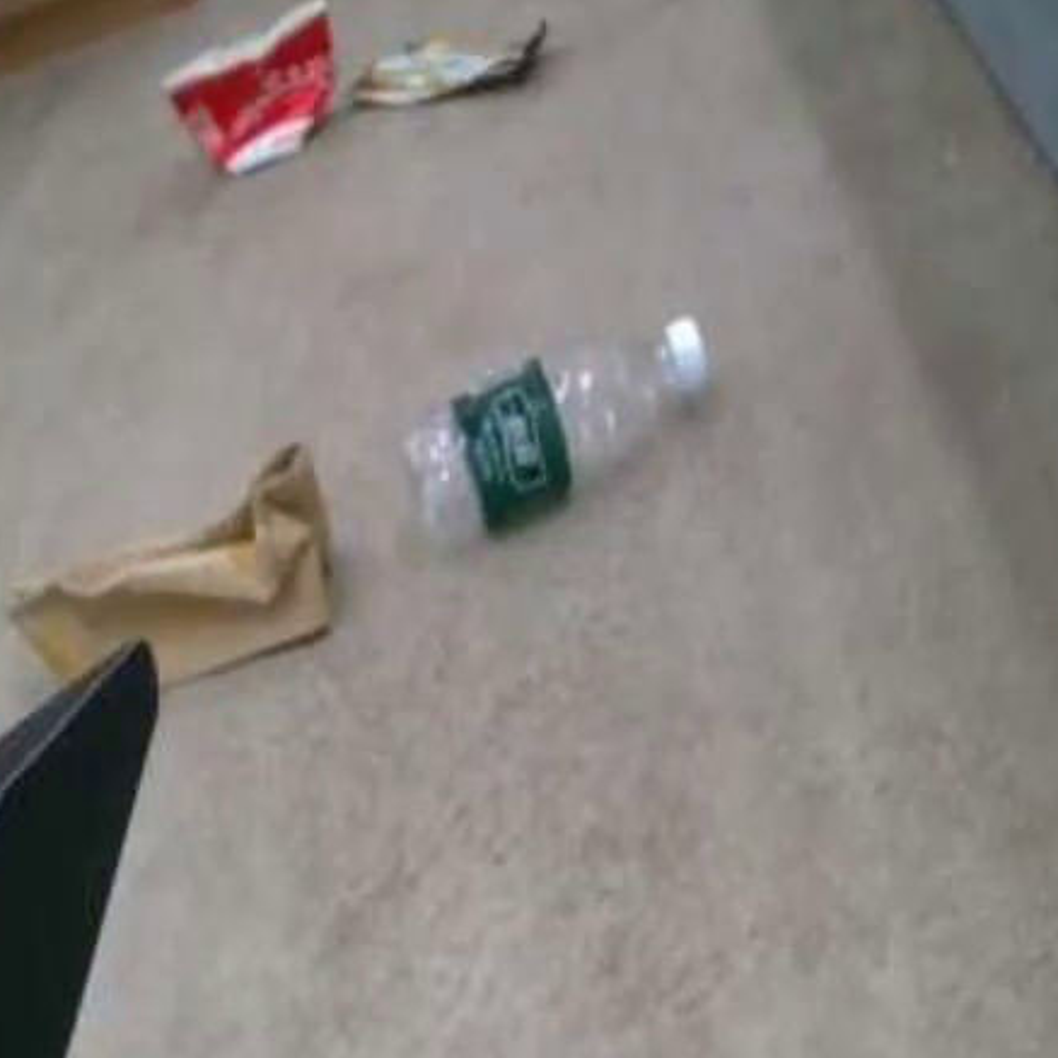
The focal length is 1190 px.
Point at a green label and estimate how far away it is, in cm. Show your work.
Position in the image: (518, 455)
Edge pixels: (466, 460), (563, 432)
Apparent size = √((563 − 466)² + (460 − 432)²) = 101 px
Physical size ≈ 5.3 cm
Depth = focal length × physical size / apparent size = 1190 × 5.3 / 101 = 62.4 cm
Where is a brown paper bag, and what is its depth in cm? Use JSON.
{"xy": [221, 595], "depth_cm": 63.2}
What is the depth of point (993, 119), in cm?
79.7
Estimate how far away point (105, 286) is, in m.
1.027
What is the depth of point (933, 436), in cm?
61.5
